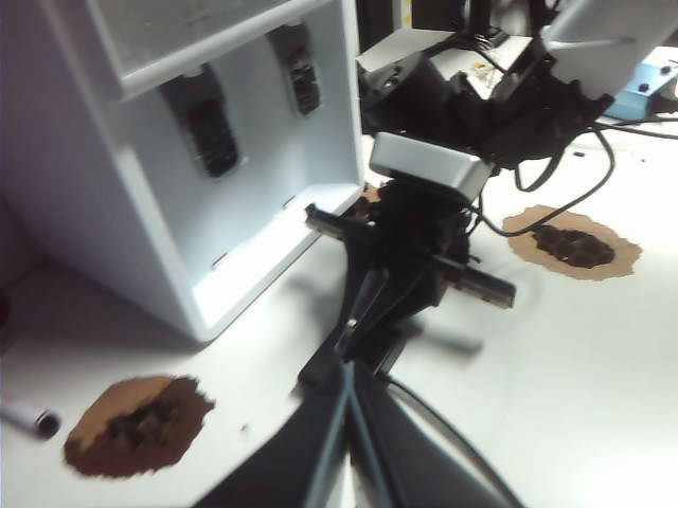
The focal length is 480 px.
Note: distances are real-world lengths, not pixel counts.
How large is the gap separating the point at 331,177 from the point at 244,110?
15.3cm

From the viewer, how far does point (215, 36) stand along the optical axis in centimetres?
29.6

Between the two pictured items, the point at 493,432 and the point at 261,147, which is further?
the point at 261,147

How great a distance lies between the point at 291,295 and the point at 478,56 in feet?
1.720

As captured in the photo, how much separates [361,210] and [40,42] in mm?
315

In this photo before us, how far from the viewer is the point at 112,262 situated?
1.327 ft

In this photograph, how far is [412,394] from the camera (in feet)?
1.122

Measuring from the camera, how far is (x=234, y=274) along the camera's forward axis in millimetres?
438

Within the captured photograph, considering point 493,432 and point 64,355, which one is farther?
point 64,355

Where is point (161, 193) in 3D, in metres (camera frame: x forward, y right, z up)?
(0.361, -0.140, 0.047)

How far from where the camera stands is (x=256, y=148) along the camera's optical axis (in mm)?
411

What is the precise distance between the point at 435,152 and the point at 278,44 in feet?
0.530

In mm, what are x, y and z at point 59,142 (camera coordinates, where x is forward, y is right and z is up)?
(309, -185, 73)

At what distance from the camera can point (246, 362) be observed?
1.284 feet

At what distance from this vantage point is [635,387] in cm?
33.2

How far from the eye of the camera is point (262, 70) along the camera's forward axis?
379mm

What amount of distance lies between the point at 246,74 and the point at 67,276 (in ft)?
1.012

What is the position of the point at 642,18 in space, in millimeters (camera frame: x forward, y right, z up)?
(277, 169, 137)

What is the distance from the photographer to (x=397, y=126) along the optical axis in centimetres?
35.3

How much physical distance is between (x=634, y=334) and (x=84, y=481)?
1.355 ft

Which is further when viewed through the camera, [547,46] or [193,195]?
[193,195]

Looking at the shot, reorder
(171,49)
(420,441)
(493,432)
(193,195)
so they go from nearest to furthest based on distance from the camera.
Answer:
(420,441) → (171,49) → (493,432) → (193,195)

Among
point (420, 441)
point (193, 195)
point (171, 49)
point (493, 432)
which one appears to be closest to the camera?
point (420, 441)
